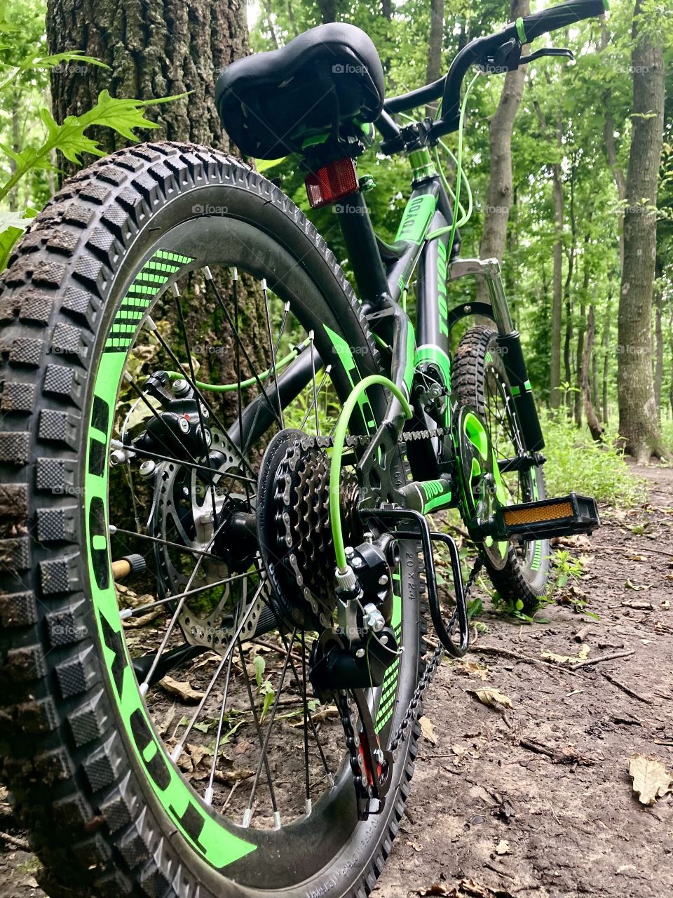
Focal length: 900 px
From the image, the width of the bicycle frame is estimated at 0.6ft.
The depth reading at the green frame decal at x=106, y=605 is 2.0ft.
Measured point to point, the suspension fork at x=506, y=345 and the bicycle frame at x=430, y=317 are 0.9ft apart.
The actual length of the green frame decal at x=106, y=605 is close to 1.4ft.
